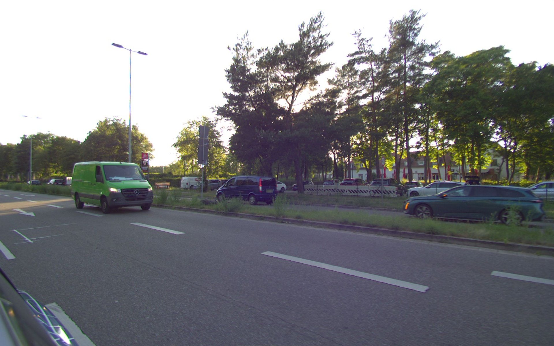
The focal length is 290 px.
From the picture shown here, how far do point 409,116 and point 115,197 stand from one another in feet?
99.6

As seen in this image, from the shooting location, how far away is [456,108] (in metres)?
29.9

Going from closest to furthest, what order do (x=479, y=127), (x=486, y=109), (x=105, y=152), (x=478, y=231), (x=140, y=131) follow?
(x=478, y=231) → (x=479, y=127) → (x=486, y=109) → (x=105, y=152) → (x=140, y=131)

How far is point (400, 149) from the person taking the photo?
43.5 m

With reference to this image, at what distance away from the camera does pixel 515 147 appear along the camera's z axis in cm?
2865

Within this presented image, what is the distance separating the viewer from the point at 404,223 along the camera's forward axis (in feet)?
24.4

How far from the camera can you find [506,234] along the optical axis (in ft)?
19.7

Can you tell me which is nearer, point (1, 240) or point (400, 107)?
point (1, 240)

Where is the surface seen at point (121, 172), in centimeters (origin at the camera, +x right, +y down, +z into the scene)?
(-795, 3, 1520)

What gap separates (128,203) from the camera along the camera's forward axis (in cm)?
1333

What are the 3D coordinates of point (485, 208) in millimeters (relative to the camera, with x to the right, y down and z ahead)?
(7617, 1273, 10305)

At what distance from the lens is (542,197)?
9.54m

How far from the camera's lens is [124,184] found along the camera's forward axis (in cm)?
1361

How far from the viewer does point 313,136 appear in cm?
1986

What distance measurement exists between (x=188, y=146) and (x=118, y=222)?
86.4ft

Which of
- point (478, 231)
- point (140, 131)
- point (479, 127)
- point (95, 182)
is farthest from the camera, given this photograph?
point (140, 131)

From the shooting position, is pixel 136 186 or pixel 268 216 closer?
pixel 268 216

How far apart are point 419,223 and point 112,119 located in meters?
57.5

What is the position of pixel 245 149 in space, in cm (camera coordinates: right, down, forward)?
(-248, -196, 2575)

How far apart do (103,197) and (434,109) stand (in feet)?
103

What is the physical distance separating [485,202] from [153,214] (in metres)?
13.0

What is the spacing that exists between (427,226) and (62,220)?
12.6 m
